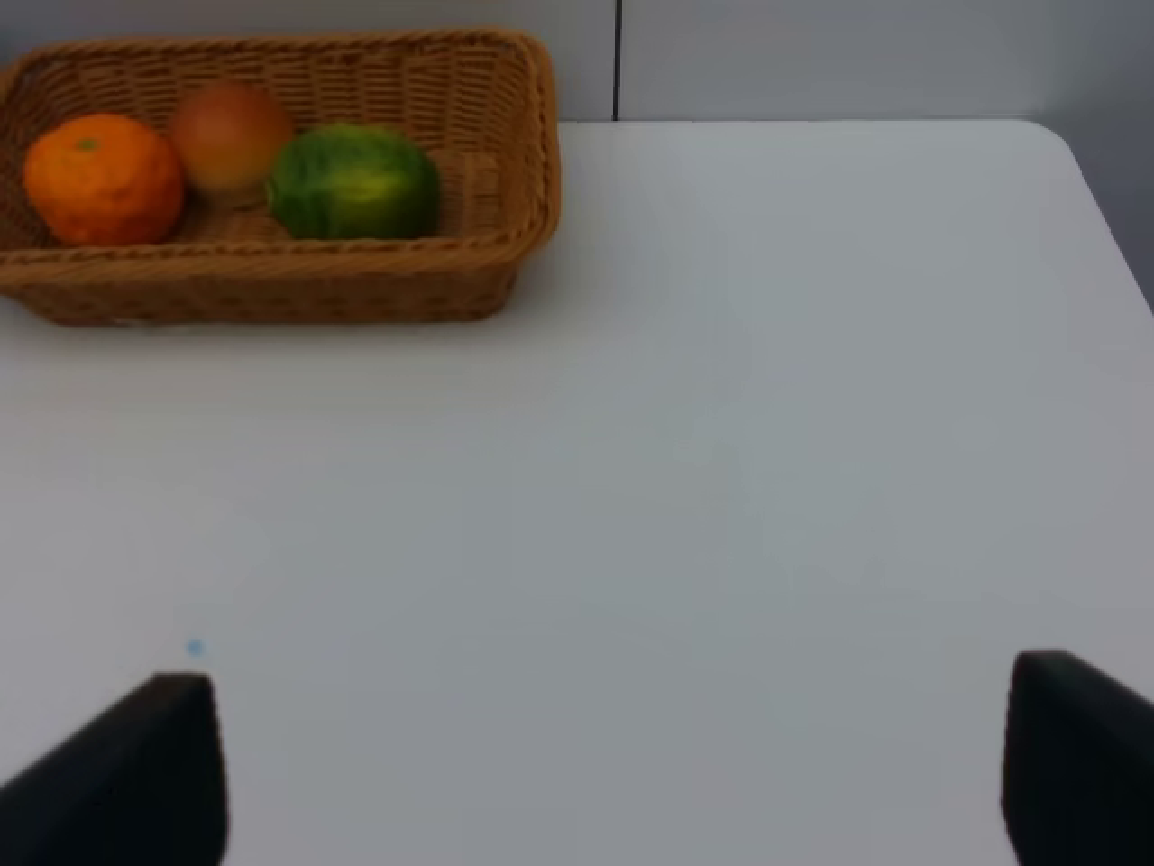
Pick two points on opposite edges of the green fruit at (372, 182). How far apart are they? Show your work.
Actual size ≈ 8.3 cm
Edge pixels: (269, 182), (439, 182)
Apparent size = 439 − 269 = 170 px
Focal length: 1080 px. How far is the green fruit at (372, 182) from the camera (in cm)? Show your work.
Depth = focal length × actual size / apparent size = 1080 × 8.3 / 170 = 52.7 cm
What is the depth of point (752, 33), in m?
0.637
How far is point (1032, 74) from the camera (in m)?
0.656
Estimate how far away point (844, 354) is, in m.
0.537
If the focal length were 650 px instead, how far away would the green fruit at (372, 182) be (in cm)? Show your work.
Depth = focal length × actual size / apparent size = 650 × 8.3 / 170 = 31.7 cm
